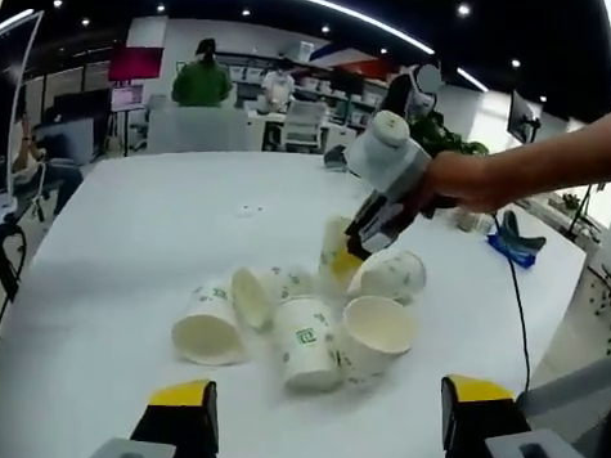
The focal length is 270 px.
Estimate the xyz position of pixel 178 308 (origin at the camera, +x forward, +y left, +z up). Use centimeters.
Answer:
(32.0, 17.0, -10.0)

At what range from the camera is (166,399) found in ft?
0.258

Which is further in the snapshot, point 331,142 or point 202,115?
point 331,142

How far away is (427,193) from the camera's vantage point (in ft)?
0.862

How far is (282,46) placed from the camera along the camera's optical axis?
450.9 cm

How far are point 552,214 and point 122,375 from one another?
4.045 m

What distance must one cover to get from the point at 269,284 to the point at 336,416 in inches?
6.37

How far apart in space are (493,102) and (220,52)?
18.472 ft

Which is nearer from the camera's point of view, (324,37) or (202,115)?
(202,115)

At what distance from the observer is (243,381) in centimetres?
24.7

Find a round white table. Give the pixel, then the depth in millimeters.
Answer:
(115, 243), 413 millimeters

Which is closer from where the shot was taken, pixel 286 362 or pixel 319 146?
pixel 286 362

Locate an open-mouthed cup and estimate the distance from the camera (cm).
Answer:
[378, 328], 23.8 cm

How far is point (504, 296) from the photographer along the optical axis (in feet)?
1.516

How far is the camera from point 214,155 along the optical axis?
1024 mm

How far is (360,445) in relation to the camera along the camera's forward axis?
194 mm

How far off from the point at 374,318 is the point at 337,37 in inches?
241.87

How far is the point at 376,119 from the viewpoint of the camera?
0.785 feet

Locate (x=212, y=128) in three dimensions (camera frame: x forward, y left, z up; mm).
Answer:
(1052, 395, 432)
